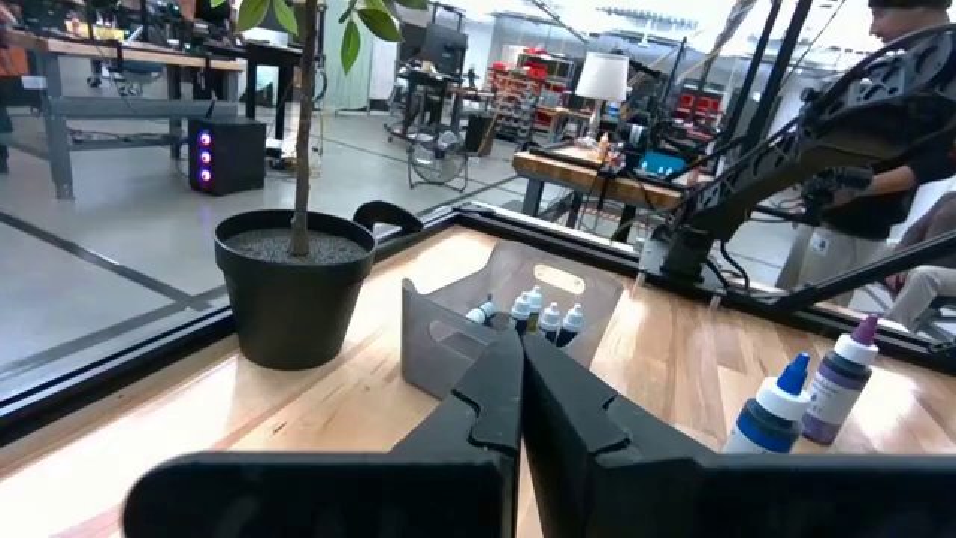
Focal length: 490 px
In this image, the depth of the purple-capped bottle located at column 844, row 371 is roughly 16.0 inches.
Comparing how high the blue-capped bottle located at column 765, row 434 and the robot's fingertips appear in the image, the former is lower.
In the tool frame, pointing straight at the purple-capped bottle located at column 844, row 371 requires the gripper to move down.
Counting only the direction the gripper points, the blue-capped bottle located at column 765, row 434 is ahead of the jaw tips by 6.2 inches.
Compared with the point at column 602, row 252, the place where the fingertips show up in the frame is lower.
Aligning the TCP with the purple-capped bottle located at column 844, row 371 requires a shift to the right.
